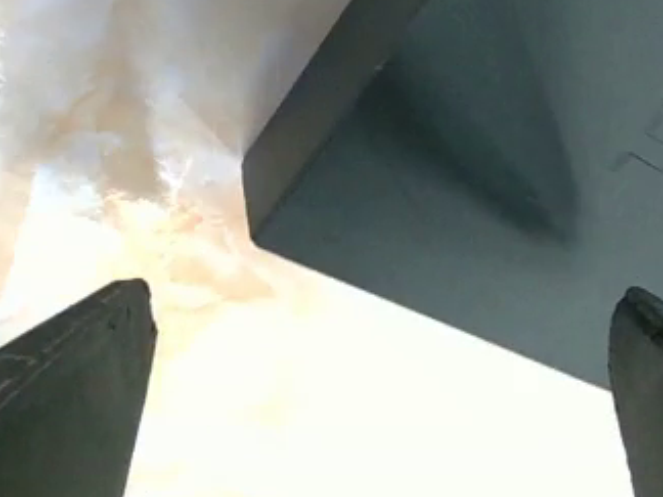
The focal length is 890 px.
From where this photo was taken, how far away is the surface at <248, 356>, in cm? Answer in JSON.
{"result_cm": 19}
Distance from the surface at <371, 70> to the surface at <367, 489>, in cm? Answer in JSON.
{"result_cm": 13}
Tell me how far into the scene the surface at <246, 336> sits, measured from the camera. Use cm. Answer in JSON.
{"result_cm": 19}
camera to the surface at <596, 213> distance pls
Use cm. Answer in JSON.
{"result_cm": 15}
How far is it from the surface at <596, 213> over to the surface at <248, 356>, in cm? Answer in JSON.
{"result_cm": 8}
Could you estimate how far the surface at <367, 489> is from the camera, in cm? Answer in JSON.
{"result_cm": 23}
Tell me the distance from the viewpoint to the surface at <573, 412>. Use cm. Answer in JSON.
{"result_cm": 22}
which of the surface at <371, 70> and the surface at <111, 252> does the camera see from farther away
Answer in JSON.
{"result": "surface at <111, 252>"}
